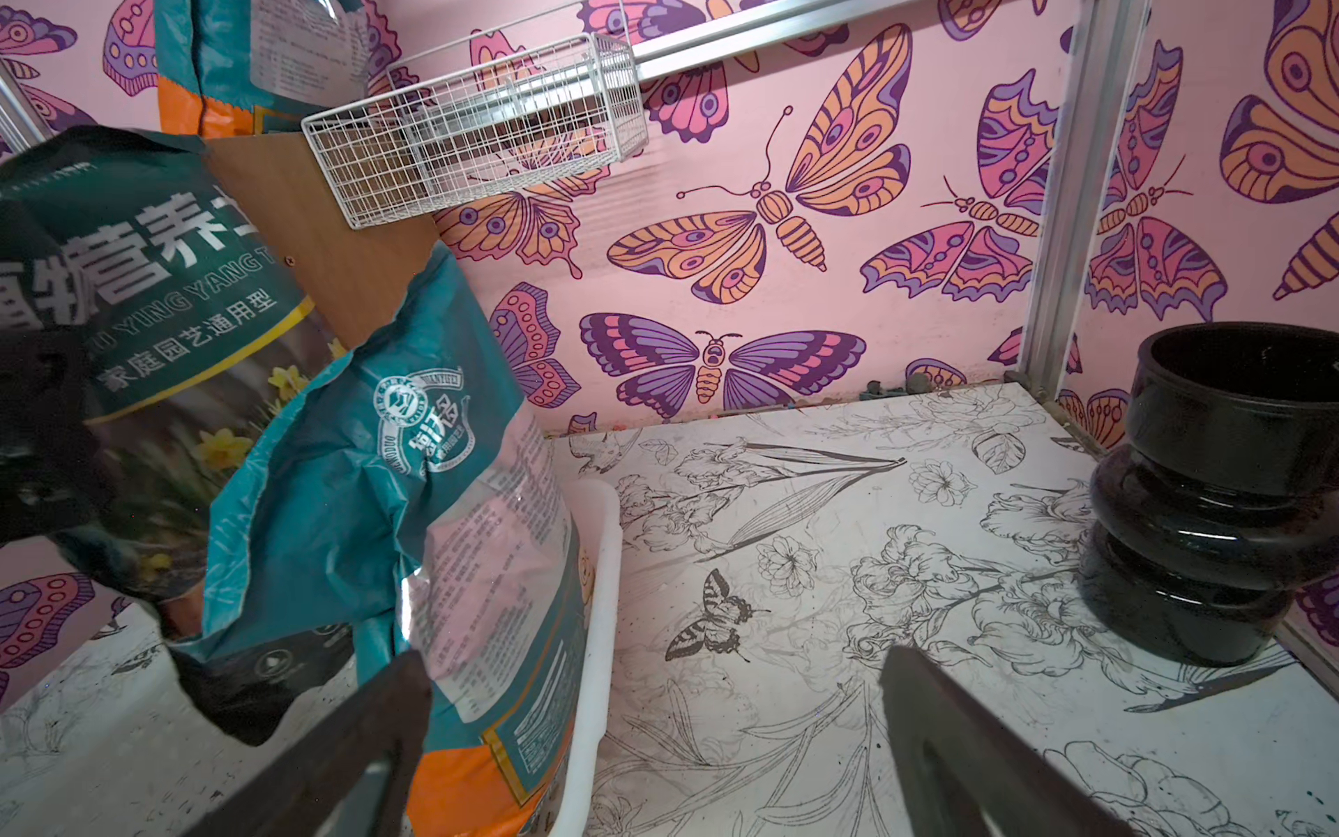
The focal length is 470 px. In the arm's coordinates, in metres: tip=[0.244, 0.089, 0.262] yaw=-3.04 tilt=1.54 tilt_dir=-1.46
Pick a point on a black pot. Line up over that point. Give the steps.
Black pot: at (1215, 501)
Spot straight below the gripper: below the image
Gap right in the image ≈ 0.284 m
Gap up in the image ≈ 0.149 m
Image right, in the arm's axes = (cos(yaw), sin(yaw)) = (cos(-3.04), sin(-3.04)) = (-0.995, -0.101)
Image up, in the arm's axes = (-sin(yaw), cos(yaw)) = (0.101, -0.995)
Move = gap right × image right + gap up × image up = 0.284 × (-0.995, -0.101) + 0.149 × (0.101, -0.995) = (-0.268, -0.177) m
Target = tip + move = (0.244, 0.089) + (-0.268, -0.177) = (-0.024, -0.088) m
Length of the move = √((-0.268)² + (-0.177)²) = 0.321 m
Lined up before the move (within 0.02 m)? 0.321 ≥ 0.02, so no
